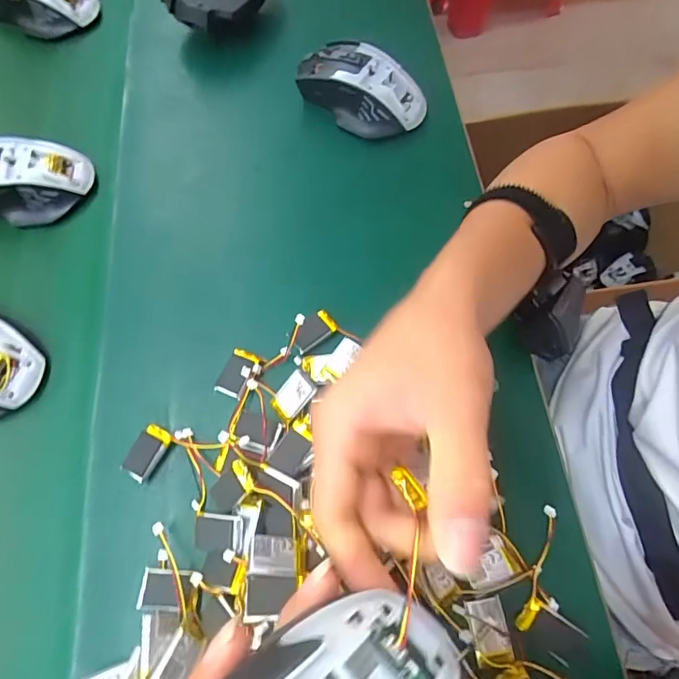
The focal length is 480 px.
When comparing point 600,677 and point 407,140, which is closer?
point 600,677

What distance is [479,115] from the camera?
5.403ft

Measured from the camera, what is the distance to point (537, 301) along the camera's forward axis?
31.1cm

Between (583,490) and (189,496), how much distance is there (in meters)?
0.290

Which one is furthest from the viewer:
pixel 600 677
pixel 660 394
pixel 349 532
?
pixel 660 394

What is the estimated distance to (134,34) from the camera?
46.2cm

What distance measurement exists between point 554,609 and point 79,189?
44.0 centimetres

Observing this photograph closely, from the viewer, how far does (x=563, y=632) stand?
0.274 meters

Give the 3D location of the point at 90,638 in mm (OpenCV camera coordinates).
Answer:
(-139, 166, 271)

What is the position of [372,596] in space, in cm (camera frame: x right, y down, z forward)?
(1.2, 9.3, 18.0)

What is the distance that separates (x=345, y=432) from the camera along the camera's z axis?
19.5 centimetres

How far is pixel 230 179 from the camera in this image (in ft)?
1.300

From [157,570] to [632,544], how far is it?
328mm

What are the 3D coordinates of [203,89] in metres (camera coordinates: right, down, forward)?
(-0.122, -0.223, 0.414)

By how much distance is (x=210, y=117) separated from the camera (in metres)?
0.400

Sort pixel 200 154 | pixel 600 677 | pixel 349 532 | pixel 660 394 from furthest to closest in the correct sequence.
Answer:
1. pixel 200 154
2. pixel 660 394
3. pixel 600 677
4. pixel 349 532

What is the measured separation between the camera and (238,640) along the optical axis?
162mm

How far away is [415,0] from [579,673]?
1.932ft

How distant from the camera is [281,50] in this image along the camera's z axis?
0.451 meters

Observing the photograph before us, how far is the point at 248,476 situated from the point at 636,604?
30.8 centimetres

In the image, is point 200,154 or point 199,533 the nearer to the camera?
point 199,533

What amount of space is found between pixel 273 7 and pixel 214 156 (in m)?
0.191

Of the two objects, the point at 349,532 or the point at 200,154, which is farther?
the point at 200,154
